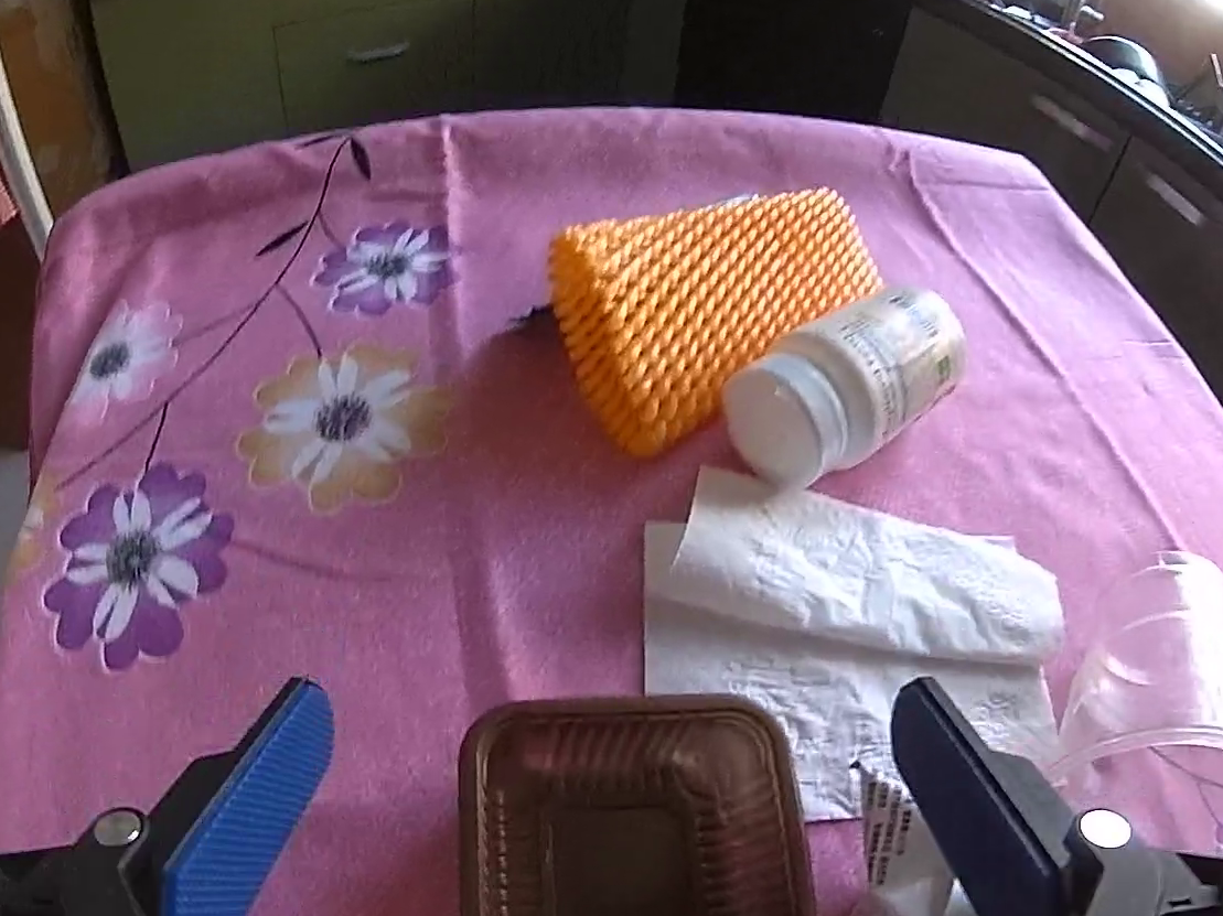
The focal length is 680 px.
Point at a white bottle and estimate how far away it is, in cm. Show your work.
Location: (843, 398)
Edge pixels: (802, 325), (888, 439)
Apparent size = sqrt((888 - 802)^2 + (439 - 325)^2) = 143 px
Actual size ≈ 4.2 cm
Distance = focal length * actual size / apparent size = 680 * 4.2 / 143 = 20.0 cm
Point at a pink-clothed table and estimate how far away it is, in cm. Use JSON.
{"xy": [396, 546], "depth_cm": 18.4}
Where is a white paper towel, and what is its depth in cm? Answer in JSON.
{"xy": [838, 591], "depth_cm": 17.9}
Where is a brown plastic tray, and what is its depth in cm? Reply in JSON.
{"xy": [635, 863], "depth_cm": 14.1}
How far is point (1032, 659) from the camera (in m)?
0.175
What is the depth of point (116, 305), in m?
0.235
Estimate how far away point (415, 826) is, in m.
0.141
